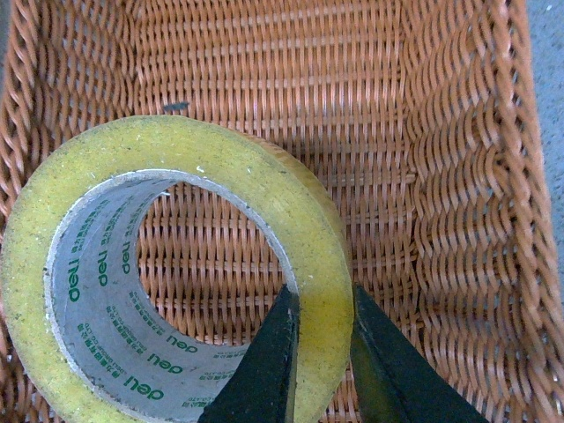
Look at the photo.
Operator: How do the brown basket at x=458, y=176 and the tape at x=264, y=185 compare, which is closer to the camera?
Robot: The tape.
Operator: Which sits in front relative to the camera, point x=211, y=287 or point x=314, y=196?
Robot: Point x=314, y=196.
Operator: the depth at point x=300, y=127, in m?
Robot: 0.205 meters.
